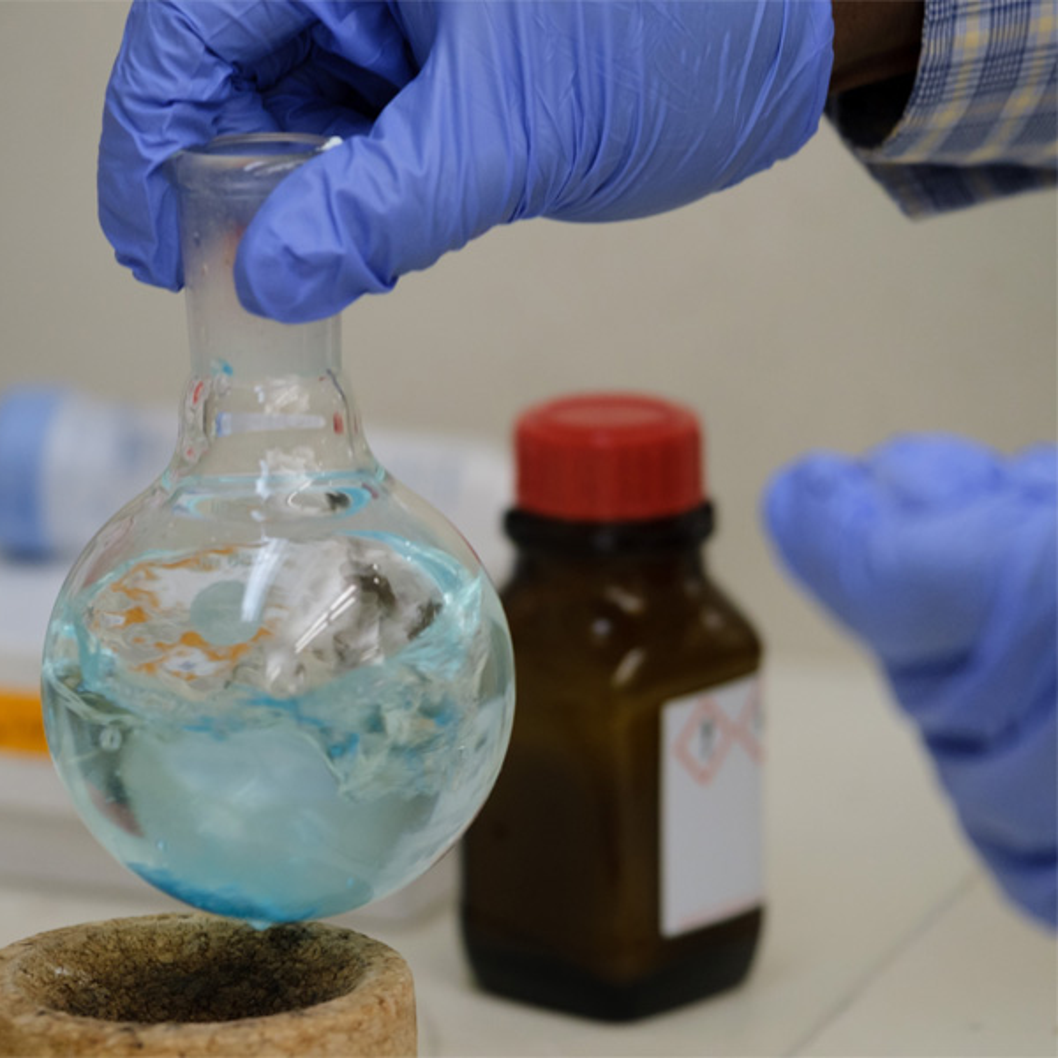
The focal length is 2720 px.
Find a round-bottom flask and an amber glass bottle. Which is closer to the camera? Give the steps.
Round-bottom flask: pixel (275, 621), depth ≈ 44.9 cm
Amber glass bottle: pixel (621, 732), depth ≈ 61.9 cm
Compare the depths: 44.9 < 61.9
Closer to the camera: round-bottom flask
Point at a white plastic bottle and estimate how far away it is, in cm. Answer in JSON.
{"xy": [133, 448], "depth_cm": 79.8}
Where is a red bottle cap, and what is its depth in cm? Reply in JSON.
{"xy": [609, 459], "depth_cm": 62.2}
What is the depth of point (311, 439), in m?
0.47
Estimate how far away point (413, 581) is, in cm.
45.7
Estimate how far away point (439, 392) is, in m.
0.86
